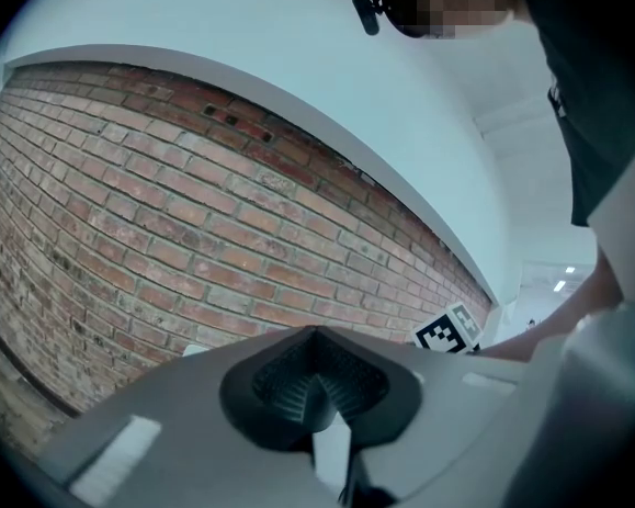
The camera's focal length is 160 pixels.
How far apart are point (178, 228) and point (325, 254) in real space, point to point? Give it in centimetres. About 40.5 cm
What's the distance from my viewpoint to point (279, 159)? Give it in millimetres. About 422 mm
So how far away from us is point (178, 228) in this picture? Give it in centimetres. About 33.1 cm
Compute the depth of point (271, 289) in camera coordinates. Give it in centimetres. About 43.8 cm
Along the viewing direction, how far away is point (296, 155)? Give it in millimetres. About 442 mm
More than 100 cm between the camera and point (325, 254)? No
